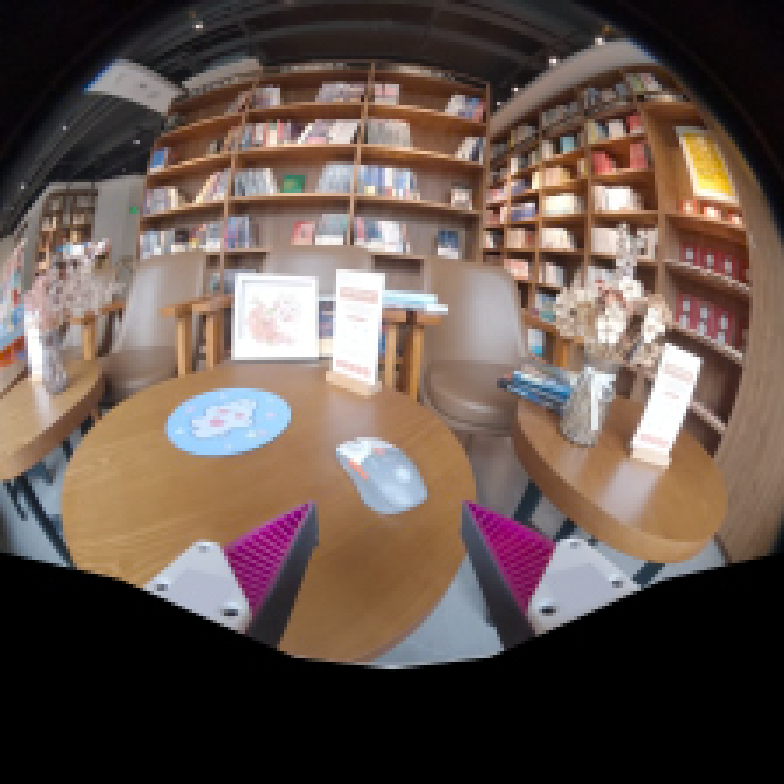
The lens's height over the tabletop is 23.6cm.
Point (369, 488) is 1.6cm above the tabletop.
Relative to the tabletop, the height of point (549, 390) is 3.1cm.
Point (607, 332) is 20.5cm above the tabletop.
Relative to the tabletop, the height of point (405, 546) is 0.0cm.
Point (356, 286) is 18.8cm above the tabletop.
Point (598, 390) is 10.6cm above the tabletop.
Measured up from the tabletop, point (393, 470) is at 3.5cm.
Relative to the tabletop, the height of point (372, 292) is 18.1cm.
